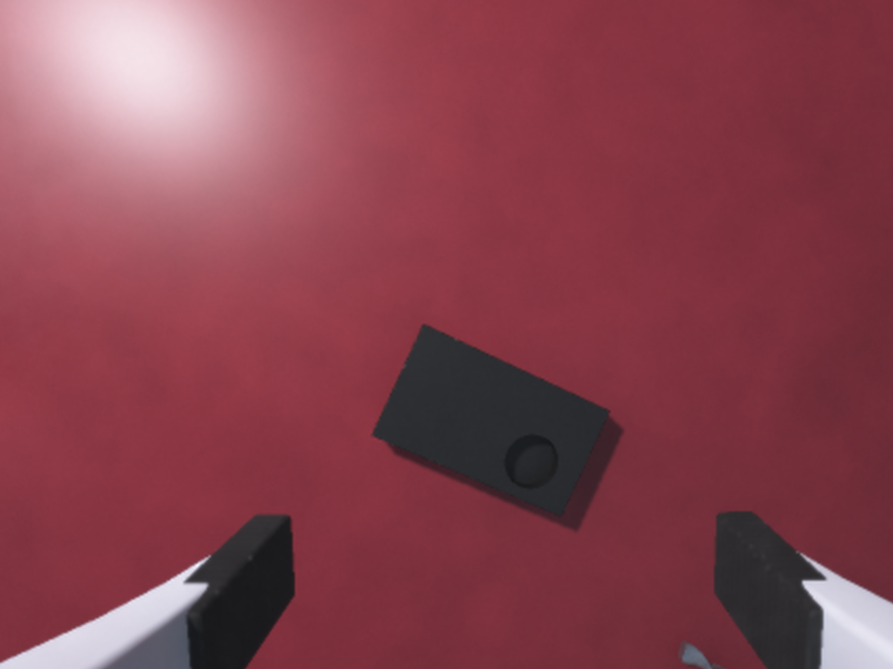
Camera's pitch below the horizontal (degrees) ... 86 degrees
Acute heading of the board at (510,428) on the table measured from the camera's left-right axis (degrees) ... 25 degrees
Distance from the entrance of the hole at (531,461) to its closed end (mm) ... 10 mm
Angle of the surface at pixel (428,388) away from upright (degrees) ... 90 degrees
